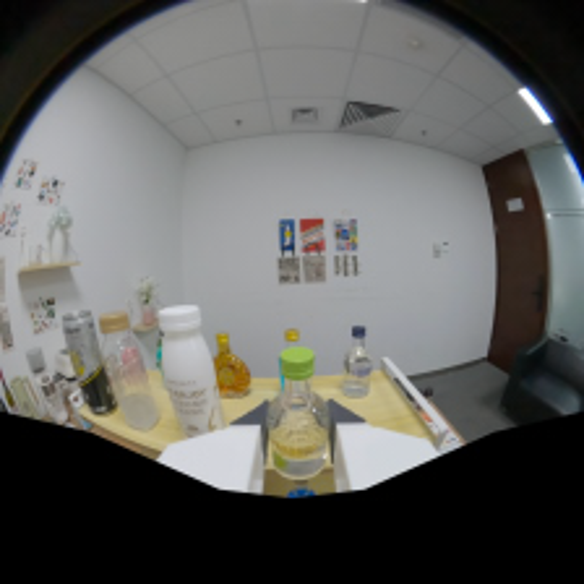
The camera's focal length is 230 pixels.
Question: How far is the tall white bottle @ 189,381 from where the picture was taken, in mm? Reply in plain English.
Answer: The tall white bottle @ 189,381 appears at a camera distance of 171 millimeters.

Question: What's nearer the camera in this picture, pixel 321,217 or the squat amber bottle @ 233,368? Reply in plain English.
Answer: Between pixel 321,217 and the squat amber bottle @ 233,368, the one more in the foreground is the squat amber bottle @ 233,368.

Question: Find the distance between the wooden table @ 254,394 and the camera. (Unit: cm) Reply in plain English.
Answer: In this image, the depth of the wooden table @ 254,394 is roughly 30.3 centimeters.

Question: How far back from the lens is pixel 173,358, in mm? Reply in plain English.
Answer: From the lens, pixel 173,358 is about 170 millimeters away.

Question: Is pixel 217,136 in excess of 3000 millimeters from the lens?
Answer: No.

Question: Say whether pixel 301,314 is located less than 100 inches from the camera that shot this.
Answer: Yes.

